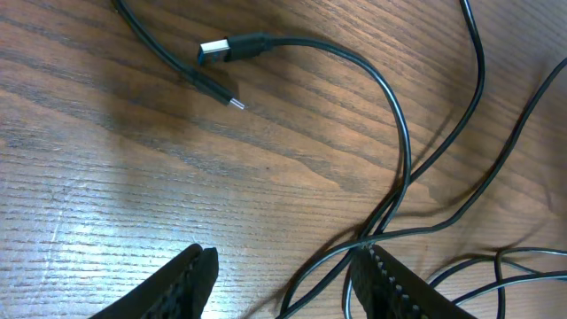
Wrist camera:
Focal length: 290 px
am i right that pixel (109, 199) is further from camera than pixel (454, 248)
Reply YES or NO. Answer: NO
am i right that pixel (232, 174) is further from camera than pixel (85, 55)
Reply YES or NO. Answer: YES
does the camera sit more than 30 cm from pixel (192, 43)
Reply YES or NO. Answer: NO
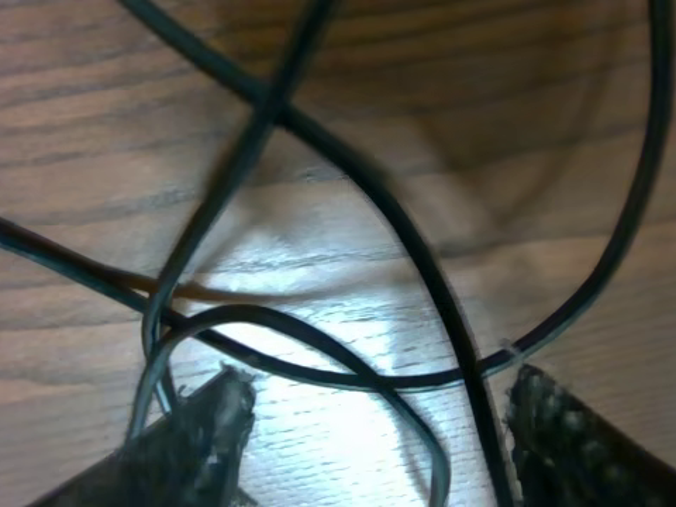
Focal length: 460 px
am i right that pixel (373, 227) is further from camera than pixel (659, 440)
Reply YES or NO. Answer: NO
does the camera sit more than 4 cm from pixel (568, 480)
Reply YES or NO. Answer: YES
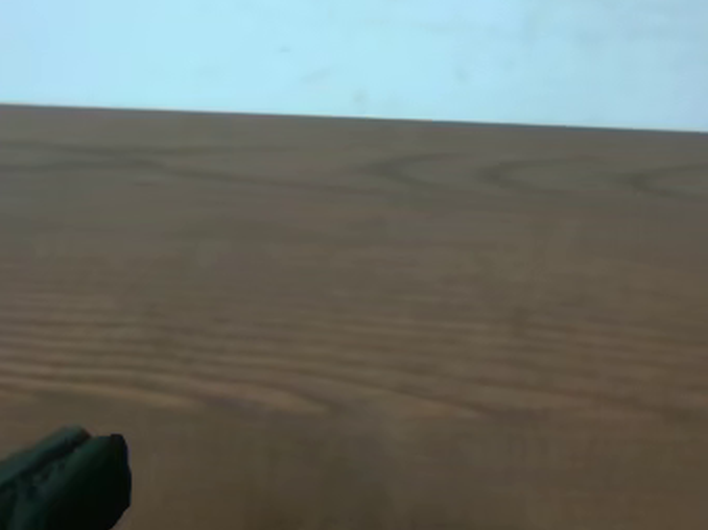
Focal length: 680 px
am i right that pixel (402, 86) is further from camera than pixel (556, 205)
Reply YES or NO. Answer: YES
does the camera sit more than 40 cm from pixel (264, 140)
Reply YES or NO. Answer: YES
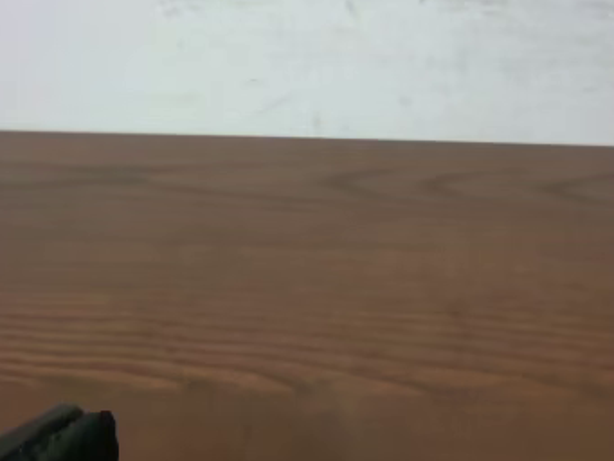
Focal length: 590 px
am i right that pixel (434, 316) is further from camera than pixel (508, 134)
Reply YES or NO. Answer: NO
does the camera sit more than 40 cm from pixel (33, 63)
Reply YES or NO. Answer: YES
